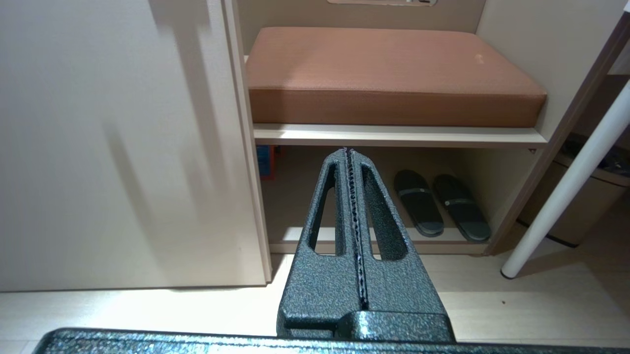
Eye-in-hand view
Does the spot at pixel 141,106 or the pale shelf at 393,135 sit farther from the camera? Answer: The pale shelf at 393,135 is further.
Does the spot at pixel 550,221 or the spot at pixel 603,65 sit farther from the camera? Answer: The spot at pixel 550,221 is further.
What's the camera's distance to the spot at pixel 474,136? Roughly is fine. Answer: Its depth is about 71cm.
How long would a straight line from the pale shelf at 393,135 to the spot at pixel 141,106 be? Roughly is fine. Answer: I'd say 49cm.
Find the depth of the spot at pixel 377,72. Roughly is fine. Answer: It's roughly 73cm from the lens.
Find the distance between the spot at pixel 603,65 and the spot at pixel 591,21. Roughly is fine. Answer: Straight line: 8cm.
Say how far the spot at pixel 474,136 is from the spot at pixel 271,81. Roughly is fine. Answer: Looks like 47cm.
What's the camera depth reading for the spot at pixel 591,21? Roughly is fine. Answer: It's roughly 59cm from the lens.
